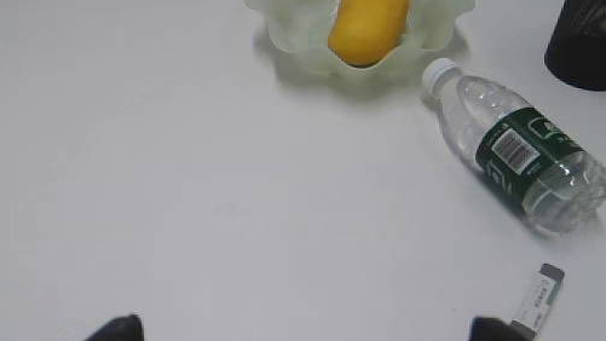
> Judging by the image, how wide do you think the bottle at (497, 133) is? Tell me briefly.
roughly 0.057 m
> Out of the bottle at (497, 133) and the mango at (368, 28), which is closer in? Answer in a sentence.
The bottle is closest.
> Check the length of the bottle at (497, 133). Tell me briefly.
around 0.177 m
